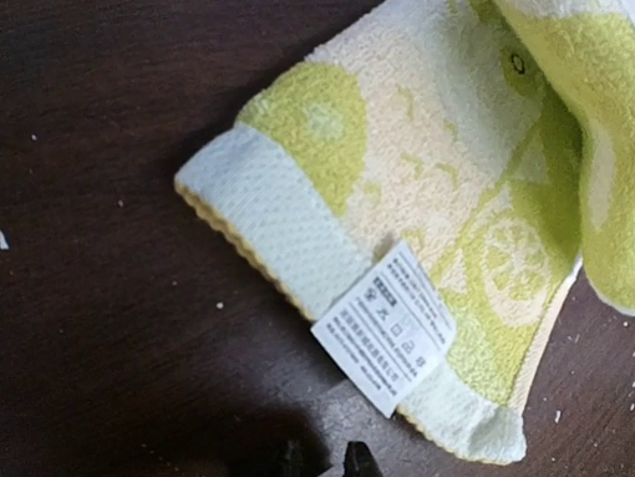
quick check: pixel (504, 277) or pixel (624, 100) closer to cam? pixel (624, 100)
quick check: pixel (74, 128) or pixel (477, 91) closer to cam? pixel (74, 128)
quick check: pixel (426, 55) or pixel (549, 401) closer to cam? pixel (426, 55)
